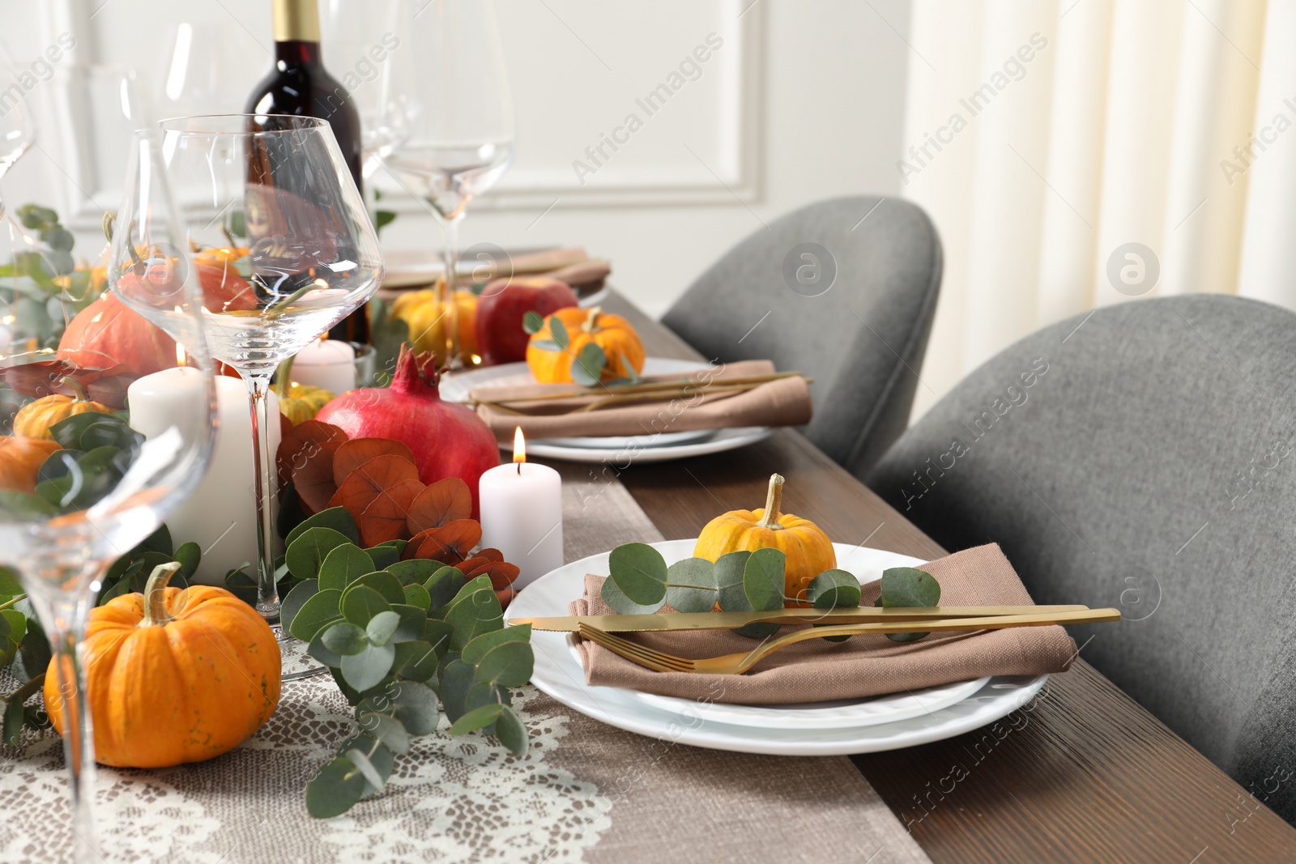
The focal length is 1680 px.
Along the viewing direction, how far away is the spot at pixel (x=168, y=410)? 55.8 cm
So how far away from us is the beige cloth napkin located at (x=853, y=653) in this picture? 71.2 cm
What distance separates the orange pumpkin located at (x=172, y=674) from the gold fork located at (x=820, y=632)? 26.2 cm
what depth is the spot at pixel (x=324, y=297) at 75.2 cm
